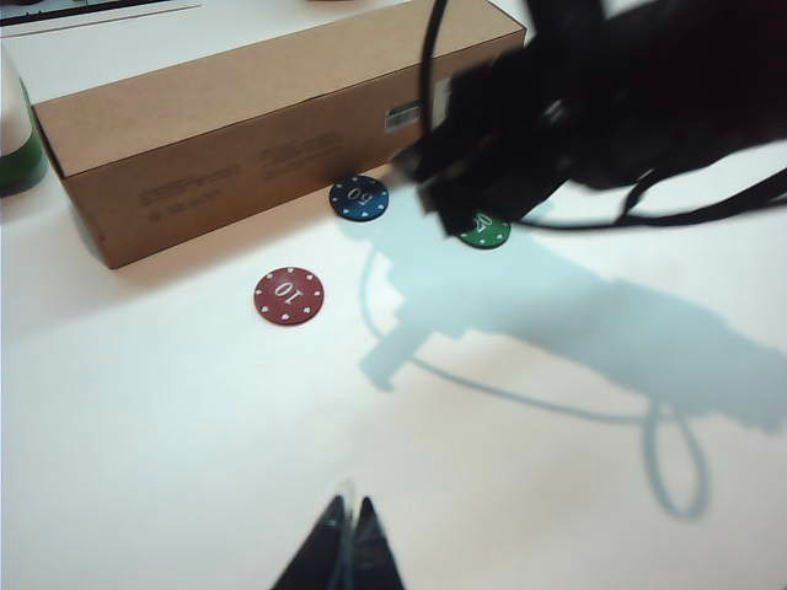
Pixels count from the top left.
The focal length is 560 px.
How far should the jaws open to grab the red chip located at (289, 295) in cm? 3.8 centimetres
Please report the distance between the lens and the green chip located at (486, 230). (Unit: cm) 35.0 centimetres
